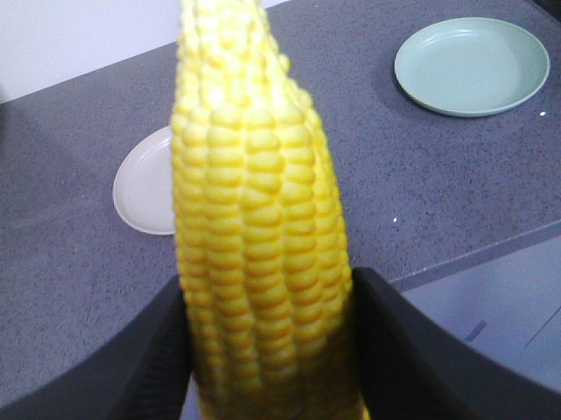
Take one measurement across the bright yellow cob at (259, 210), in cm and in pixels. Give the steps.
Actual size ≈ 3.8 cm
Endpoints: (176, 218), (339, 203)
Apparent size = √((339 − 176)² + (218 − 203)²) = 164 px
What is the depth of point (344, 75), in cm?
67.2
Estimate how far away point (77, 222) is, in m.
0.62
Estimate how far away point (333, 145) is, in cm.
59.2
